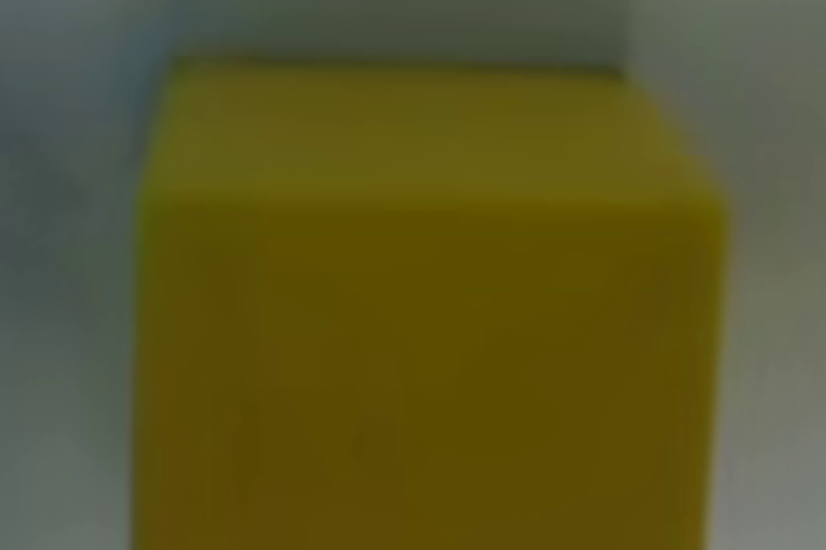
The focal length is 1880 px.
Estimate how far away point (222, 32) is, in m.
0.166
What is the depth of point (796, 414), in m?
0.179
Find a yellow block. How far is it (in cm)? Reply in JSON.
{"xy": [430, 299], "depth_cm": 12.8}
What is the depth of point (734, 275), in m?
0.176
